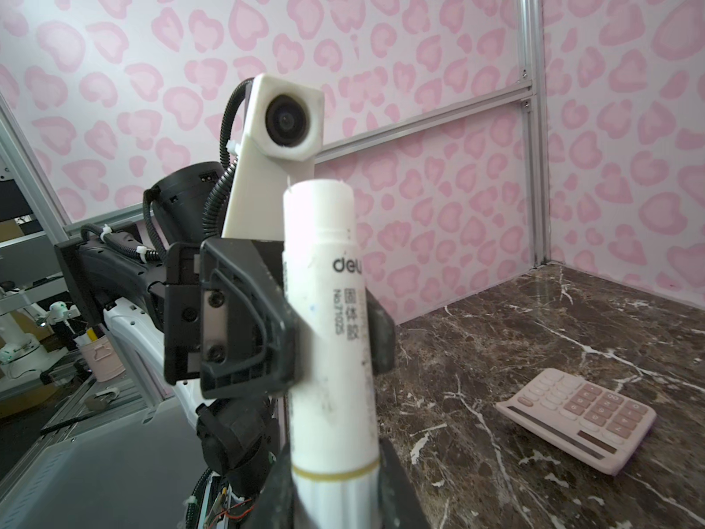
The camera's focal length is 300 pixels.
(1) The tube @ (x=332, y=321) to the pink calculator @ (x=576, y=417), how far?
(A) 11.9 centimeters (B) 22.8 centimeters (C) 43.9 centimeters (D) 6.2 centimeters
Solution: (C) 43.9 centimeters
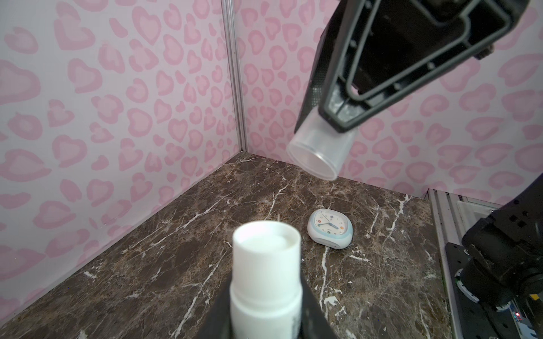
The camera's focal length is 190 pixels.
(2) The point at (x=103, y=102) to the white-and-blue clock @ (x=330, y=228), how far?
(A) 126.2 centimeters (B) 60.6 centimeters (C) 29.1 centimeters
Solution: (B) 60.6 centimeters
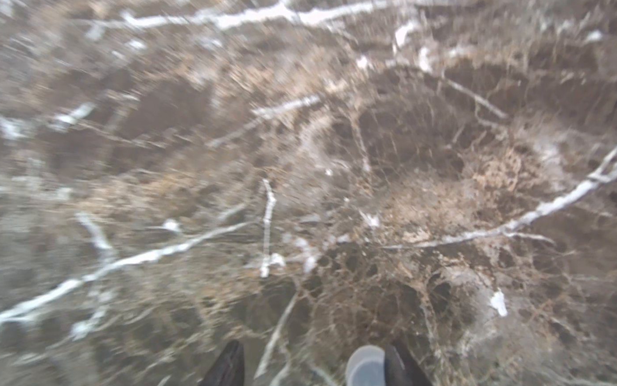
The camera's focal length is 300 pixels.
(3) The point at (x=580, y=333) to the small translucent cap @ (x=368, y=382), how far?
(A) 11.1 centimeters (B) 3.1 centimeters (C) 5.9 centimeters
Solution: (A) 11.1 centimeters
